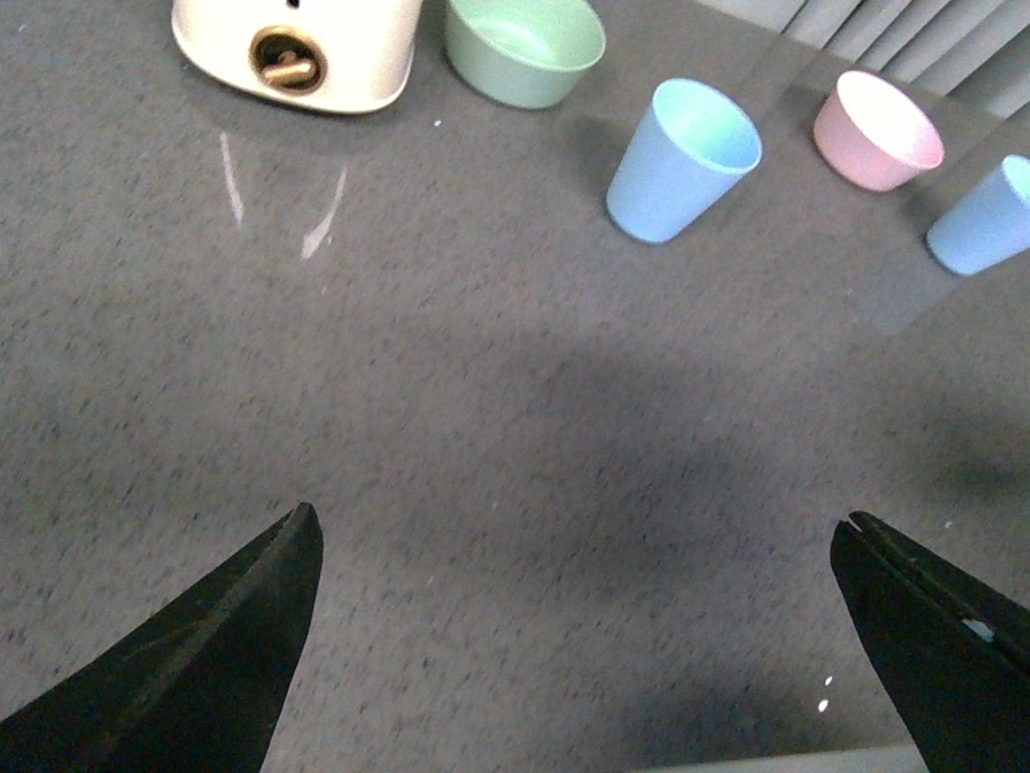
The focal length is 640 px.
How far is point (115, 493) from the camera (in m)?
0.25
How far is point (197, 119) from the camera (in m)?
0.35
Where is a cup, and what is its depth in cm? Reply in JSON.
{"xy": [982, 216], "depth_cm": 52.3}
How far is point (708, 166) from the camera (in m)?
0.36
